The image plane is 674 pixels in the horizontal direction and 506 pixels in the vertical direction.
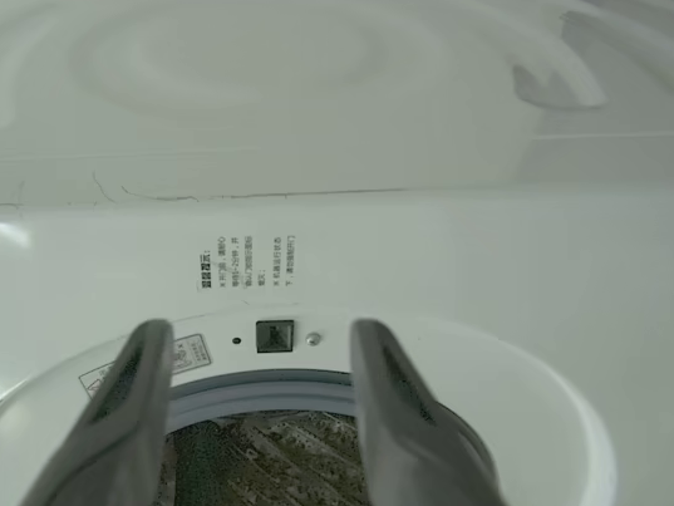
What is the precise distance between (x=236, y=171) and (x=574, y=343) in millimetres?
213

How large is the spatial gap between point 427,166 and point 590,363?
0.525 feet

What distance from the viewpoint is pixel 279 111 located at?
0.378 meters

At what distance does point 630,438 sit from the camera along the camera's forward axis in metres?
0.425

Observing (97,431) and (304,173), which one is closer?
(97,431)

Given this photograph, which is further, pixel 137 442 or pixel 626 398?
pixel 626 398

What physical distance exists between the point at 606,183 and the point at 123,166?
0.770 feet

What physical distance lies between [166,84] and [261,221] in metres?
0.177

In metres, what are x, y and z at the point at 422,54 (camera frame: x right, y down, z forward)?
(0.063, -0.151, 0.497)

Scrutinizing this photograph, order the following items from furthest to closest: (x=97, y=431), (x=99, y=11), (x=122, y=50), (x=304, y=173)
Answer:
1. (x=99, y=11)
2. (x=122, y=50)
3. (x=304, y=173)
4. (x=97, y=431)

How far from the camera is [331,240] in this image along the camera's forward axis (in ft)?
0.991

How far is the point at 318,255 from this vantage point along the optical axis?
0.305 m

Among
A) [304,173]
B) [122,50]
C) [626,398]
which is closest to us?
[304,173]

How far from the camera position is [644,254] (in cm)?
34.0

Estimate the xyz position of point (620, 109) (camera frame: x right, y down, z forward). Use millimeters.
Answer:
(166, -84, 399)

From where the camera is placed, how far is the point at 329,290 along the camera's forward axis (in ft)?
1.042

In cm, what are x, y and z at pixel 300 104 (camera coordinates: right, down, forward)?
(-2.4, -9.1, 39.1)

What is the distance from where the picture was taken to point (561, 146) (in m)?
0.348

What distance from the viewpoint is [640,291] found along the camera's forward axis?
354 millimetres

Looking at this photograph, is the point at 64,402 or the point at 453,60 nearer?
the point at 64,402

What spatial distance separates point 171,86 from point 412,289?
0.714ft

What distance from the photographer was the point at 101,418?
8.8cm

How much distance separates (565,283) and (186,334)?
0.206m
